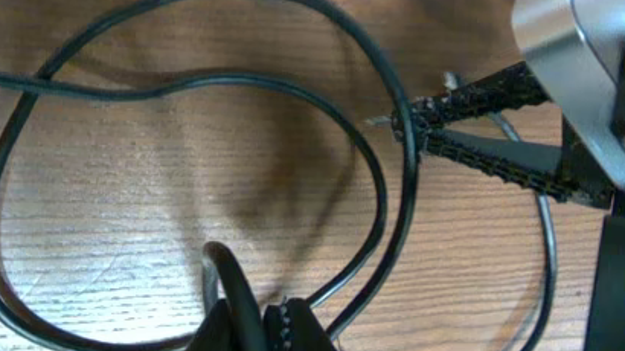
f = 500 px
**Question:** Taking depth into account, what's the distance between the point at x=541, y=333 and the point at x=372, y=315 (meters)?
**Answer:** Approximately 0.106m

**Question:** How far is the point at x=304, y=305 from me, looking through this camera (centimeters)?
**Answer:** Approximately 9.1cm

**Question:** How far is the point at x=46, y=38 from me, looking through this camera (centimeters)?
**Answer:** Approximately 15.9cm

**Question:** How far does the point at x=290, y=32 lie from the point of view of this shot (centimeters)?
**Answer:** Approximately 19.7cm

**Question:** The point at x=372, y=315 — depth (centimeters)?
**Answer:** Approximately 23.0cm

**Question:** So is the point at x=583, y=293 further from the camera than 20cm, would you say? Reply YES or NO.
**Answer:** YES

